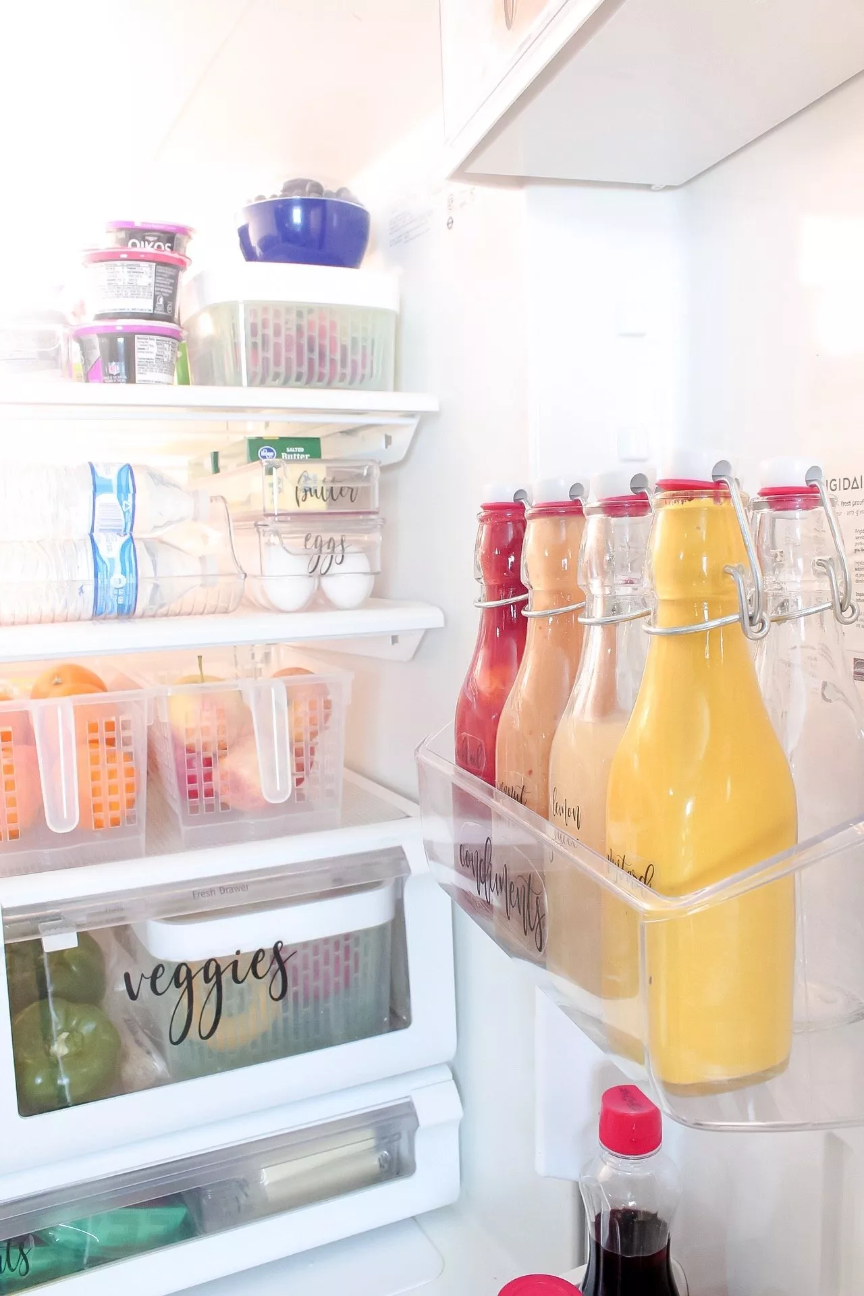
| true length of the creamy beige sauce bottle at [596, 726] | 25.9 cm. |
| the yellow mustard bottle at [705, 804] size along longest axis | 27.1 cm. |
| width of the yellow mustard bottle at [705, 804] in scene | 7.7 cm. |
